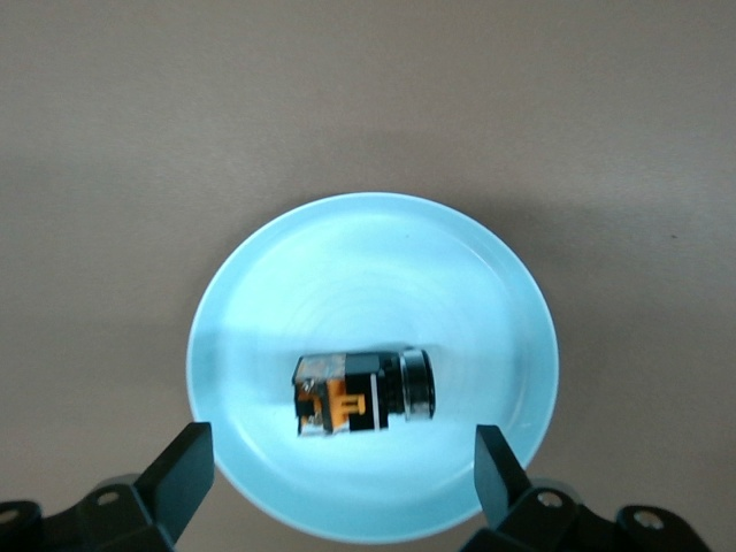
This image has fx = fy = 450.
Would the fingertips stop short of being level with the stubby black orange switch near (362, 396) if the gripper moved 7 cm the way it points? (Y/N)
N
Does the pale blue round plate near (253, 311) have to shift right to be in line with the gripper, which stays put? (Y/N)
Y
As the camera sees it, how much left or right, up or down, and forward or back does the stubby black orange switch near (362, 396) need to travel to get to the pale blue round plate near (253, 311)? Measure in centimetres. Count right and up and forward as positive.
(-5.6, 3.8, 2.1)
